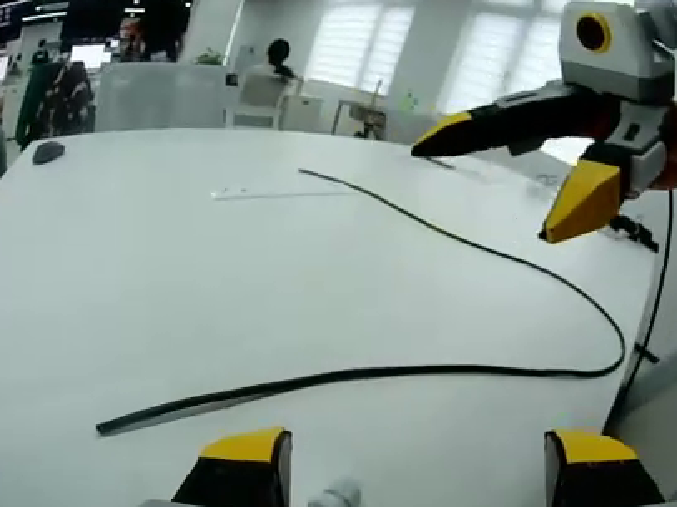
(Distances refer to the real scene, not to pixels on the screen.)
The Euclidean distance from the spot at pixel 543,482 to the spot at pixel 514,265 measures 438 mm.
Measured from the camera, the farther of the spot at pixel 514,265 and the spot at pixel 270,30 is the spot at pixel 270,30.
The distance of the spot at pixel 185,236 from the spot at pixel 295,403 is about 271 mm.
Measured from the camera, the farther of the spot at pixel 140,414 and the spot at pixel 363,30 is the spot at pixel 363,30.
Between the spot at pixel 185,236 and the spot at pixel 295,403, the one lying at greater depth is the spot at pixel 185,236.
